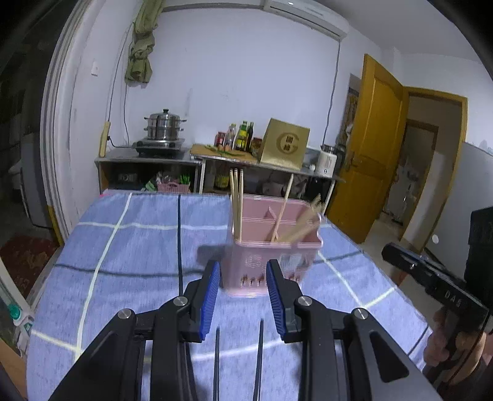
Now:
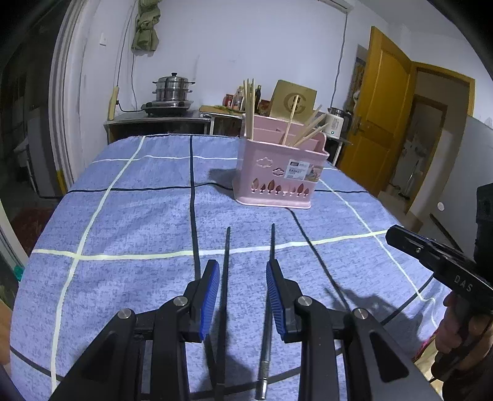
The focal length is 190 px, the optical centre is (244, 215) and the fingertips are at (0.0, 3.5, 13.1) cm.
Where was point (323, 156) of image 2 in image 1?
[317, 246]
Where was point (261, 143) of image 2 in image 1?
[249, 245]
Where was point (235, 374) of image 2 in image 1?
out of view
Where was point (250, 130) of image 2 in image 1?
[238, 222]
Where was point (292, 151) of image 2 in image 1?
[283, 247]
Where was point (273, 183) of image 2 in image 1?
[263, 275]
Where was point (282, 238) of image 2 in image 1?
[270, 335]
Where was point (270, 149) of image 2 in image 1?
[260, 248]
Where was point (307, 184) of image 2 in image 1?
[299, 272]
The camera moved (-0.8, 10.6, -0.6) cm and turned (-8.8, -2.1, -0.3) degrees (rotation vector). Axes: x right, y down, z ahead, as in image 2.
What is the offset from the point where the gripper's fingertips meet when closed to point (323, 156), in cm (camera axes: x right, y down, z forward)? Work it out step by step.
Same point in image 1: (317, 246)
Lens distortion: too large to triangulate
Estimated depth ≈ 28.7 cm
Right of the camera ≈ 13.3 cm
Down from the camera ≈ -10.0 cm
Offset = (right, down, depth) − fingertips = (13.3, -10.0, 28.7) − (0.0, 3.5, 13.1) = (13.3, -13.5, 15.6) cm
Would closing now pinch that exact spot? no
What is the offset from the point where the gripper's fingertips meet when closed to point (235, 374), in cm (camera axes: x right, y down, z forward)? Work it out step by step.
Same point in image 1: out of view, so can't triangulate
Estimated depth ≈ 11.8 cm
Right of the camera ≈ -0.7 cm
Down from the camera ≈ 13.3 cm
Offset = (right, down, depth) − fingertips = (-0.7, 13.3, 11.8) − (0.0, 3.5, 13.1) = (-0.7, 9.8, -1.3) cm
Would closing now pinch that exact spot? no
